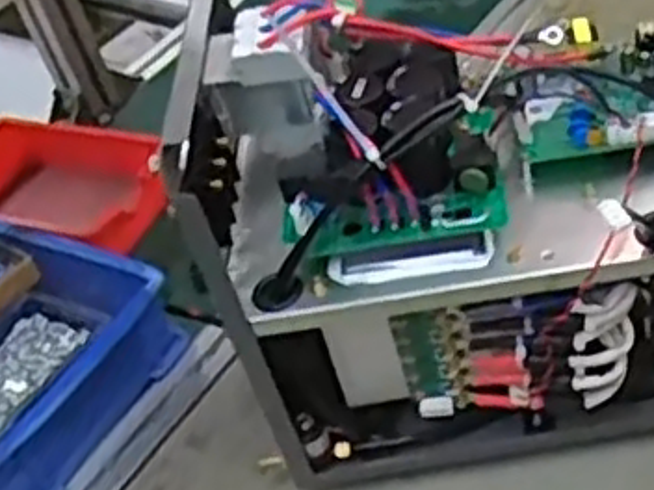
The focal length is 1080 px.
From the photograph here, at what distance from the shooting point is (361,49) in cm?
70.6

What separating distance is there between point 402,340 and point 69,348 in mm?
315

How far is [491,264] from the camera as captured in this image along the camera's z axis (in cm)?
65.2

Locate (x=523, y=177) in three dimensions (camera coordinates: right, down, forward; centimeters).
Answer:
(12.7, -4.4, 69.5)

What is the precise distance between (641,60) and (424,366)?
259mm

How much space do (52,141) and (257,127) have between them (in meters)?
0.448

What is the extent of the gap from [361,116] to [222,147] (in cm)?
8.3

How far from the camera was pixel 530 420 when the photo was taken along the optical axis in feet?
2.519

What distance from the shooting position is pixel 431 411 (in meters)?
0.758

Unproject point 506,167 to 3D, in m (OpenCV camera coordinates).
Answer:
(0.118, -0.051, 0.704)

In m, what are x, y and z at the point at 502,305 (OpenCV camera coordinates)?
(0.110, 0.038, 0.672)

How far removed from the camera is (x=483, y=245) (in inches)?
25.75

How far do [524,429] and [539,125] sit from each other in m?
0.223

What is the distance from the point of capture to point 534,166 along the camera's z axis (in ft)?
2.269

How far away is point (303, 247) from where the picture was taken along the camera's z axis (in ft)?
2.223

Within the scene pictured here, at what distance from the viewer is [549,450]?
77.2 cm

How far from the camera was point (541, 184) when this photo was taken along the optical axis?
69.2cm

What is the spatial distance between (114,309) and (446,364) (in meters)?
0.303
